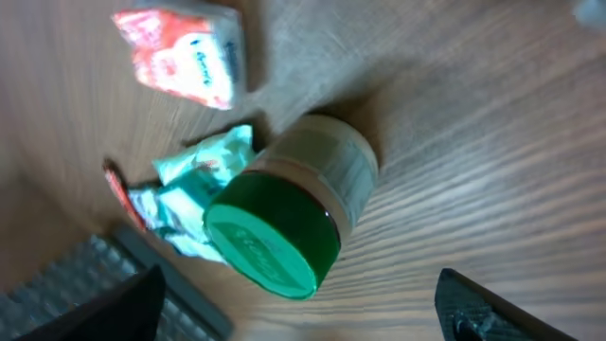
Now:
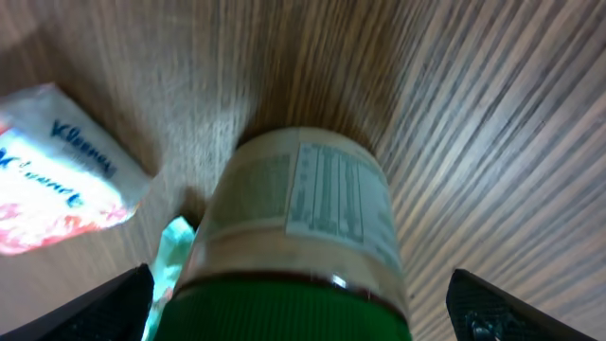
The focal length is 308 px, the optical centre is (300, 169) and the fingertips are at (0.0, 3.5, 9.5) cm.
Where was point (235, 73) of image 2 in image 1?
[340, 77]
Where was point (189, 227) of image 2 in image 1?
[250, 134]
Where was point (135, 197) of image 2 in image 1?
[237, 100]
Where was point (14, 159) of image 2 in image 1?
[199, 46]
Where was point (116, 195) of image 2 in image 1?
[230, 94]
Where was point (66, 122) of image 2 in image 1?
[233, 41]
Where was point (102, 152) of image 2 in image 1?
[238, 67]
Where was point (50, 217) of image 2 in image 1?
[187, 83]
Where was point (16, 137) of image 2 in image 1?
[213, 39]
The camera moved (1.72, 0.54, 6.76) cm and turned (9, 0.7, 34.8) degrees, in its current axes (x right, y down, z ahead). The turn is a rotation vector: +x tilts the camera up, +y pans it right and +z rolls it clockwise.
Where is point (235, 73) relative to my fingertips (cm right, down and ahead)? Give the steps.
In image 1: (340, 77)
Lens distortion: small
Corrected for the turn = (340, 77) rotated by (-9, -0.7, -34.8) degrees = (292, 120)
Shift in x = 292 - 235 = 57 px
Pixels from centre = 292 - 300 = -8 px
Depth = (focal length · move right - pixels from centre · move ahead) / shift = (308 · 1.72 - (-8) · 6.76) / 57 = (529.76 - (-54.08)) / 57 = 583.84 / 57 = 10.2 cm
Right of the camera = (x - centre x) · depth / focal length = (235 - 300) · 10.2 / 308 = -2.2 cm
Down from the camera = (y - centre y) · depth / focal length = (73 - 169) · 10.2 / 308 = -3.2 cm
From the fingertips = (right, down, depth) - fingertips = (-2.2, -3.2, 10.2) - (0.0, 3.5, 9.5) = (-2.2, -6.7, 0.7) cm
Between the fingers? no
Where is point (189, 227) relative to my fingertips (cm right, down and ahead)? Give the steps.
In image 1: (250, 134)
Lens distortion: small
Corrected for the turn = (250, 134) rotated by (-9, -0.7, -34.8) degrees = (249, 216)
Shift in x = 249 - 189 = 60 px
Pixels from centre = 249 - 300 = -51 px
Depth = (focal length · move right - pixels from centre · move ahead) / shift = (308 · 1.72 - (-51) · 6.76) / 60 = (529.76 - (-344.76)) / 60 = 874.52 / 60 = 14.6 cm
Right of the camera = (x - centre x) · depth / focal length = (189 - 300) · 14.6 / 308 = -5.3 cm
Down from the camera = (y - centre y) · depth / focal length = (227 - 169) · 14.6 / 308 = 2.7 cm
From the fingertips = (right, down, depth) - fingertips = (-5.3, 2.7, 14.6) - (0.0, 3.5, 9.5) = (-5.3, -0.8, 5.1) cm
Between the fingers? no
